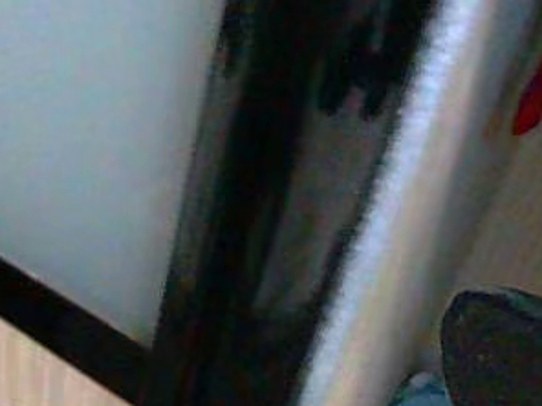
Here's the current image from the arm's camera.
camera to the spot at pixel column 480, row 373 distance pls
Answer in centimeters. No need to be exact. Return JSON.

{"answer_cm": 9}

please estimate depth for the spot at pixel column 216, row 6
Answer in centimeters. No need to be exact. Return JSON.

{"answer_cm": 14}

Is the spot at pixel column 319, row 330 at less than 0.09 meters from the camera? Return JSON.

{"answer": false}

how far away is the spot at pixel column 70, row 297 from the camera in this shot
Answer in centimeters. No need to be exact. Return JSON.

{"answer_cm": 19}

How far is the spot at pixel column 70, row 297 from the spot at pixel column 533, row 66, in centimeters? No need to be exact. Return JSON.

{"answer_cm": 32}

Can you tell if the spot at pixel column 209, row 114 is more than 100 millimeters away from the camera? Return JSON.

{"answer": true}

